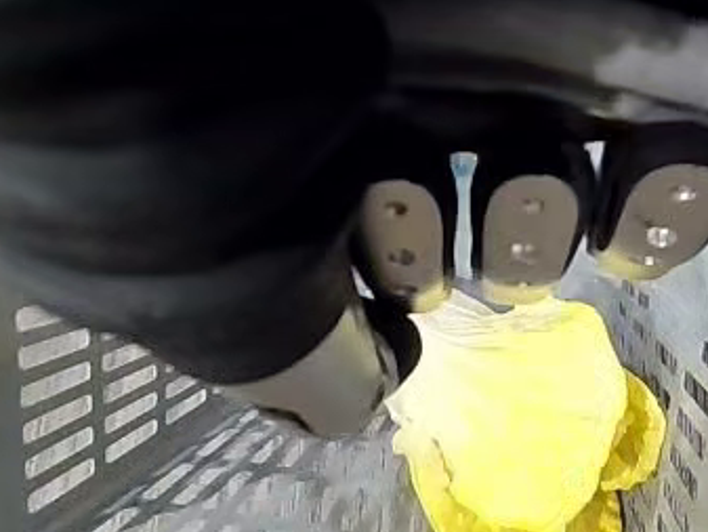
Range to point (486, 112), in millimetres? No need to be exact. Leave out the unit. 77
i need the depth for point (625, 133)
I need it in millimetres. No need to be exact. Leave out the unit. 75
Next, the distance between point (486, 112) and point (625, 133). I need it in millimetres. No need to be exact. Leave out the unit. 17
